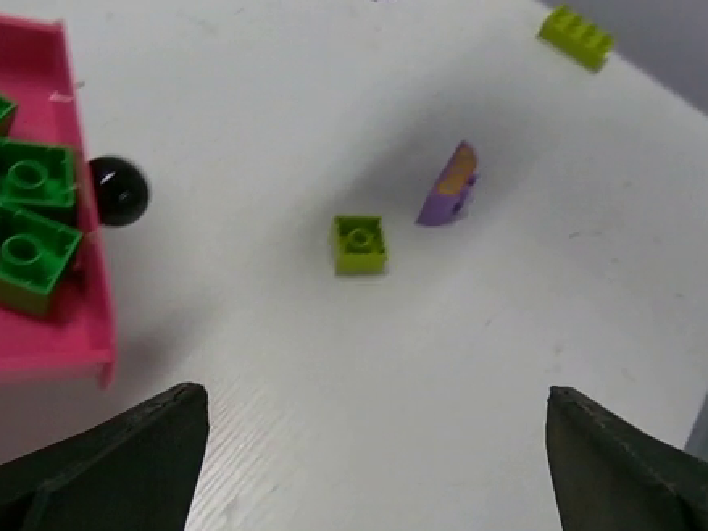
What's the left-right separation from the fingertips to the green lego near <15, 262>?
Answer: Close to 5.3 inches to the left.
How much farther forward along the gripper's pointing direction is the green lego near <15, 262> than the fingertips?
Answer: 3.2 inches in the pointing direction.
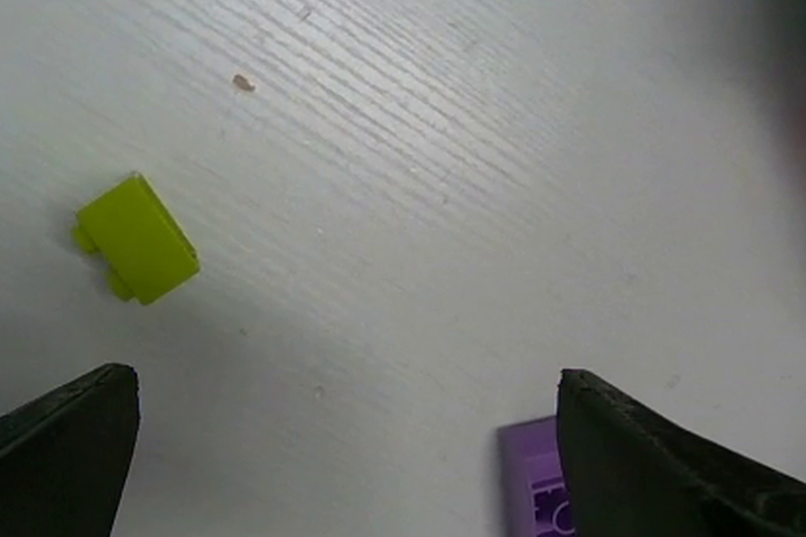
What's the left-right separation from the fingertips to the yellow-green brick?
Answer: Close to 2.5 inches to the left.
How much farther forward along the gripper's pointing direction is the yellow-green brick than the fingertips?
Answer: 2.6 inches in the pointing direction.
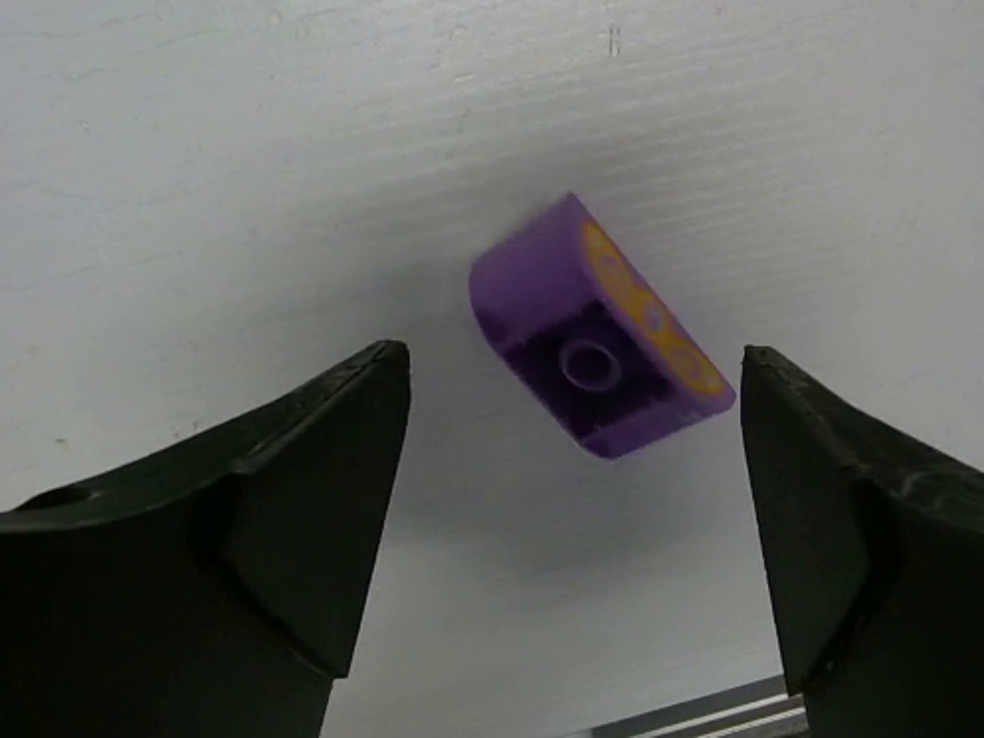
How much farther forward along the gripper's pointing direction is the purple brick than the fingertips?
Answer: 0.8 inches in the pointing direction.
